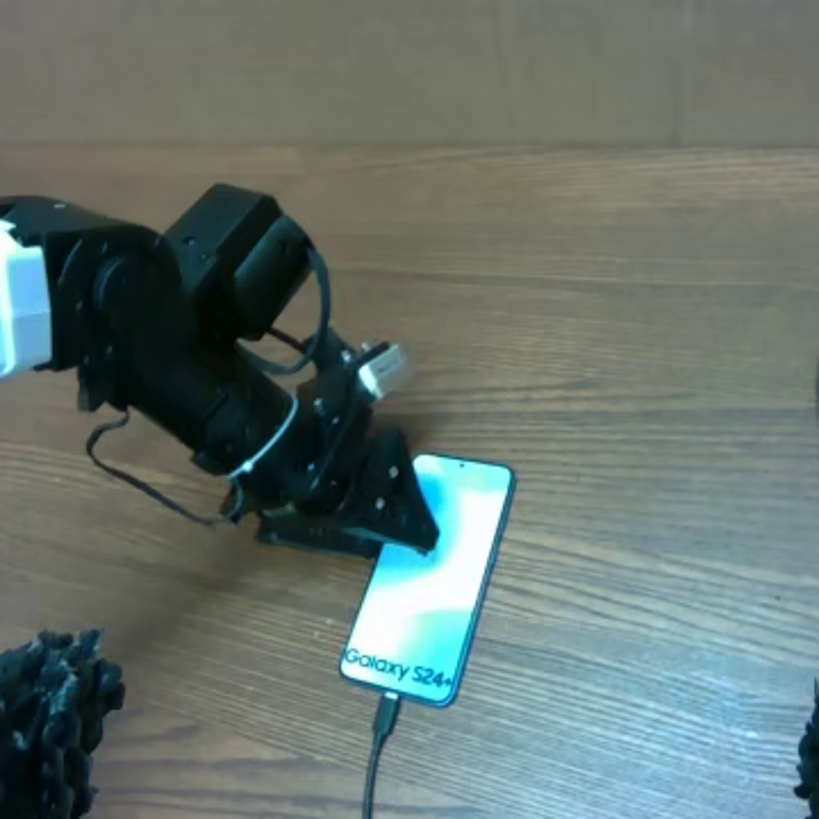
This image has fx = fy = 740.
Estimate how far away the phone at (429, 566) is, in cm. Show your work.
Actual size ≈ 15.3 cm
Edge pixels: (395, 690), (460, 460)
Size in the image = sqrt((460 - 395)^2 + (690 - 460)^2) = 239 px
Depth = focal length * actual size / size in the image = 740 * 15.3 / 239 = 47.4 cm
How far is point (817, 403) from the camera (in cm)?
48.4
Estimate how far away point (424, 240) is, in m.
0.648
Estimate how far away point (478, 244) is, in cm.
63.2
